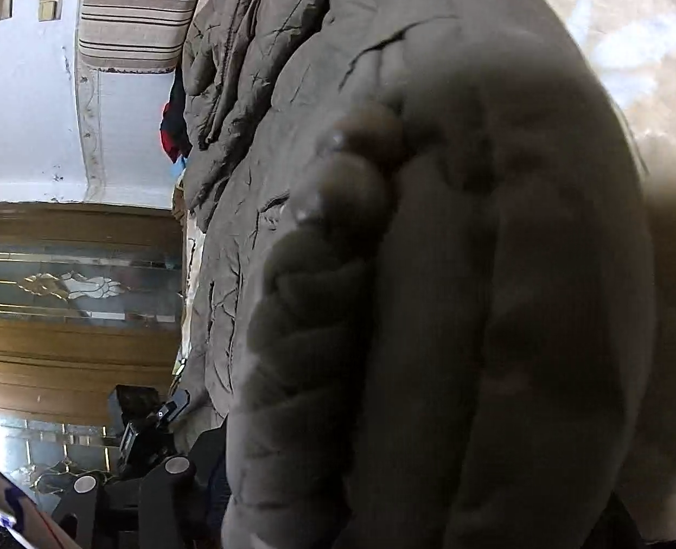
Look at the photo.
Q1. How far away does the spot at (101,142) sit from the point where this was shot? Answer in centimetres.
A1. 104.6

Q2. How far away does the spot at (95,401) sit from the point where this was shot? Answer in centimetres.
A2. 103.8

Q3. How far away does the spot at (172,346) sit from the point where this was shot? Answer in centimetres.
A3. 131.3

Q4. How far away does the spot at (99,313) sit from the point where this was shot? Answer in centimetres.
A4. 117.3

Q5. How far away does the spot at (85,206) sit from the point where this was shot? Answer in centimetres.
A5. 123.3

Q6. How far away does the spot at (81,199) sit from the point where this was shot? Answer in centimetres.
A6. 122.3

